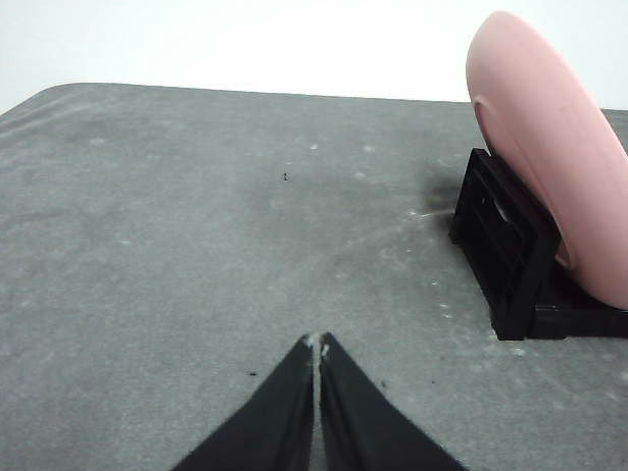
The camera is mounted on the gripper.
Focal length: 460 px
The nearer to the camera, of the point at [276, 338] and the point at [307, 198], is the point at [276, 338].
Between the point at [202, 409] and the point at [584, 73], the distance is 73.1 centimetres.
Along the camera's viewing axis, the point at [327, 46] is 67.4 centimetres out.
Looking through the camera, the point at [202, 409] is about 24.0 centimetres away.
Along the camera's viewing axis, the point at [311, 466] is 21.7 centimetres out.
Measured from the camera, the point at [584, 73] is 69.7 centimetres away.
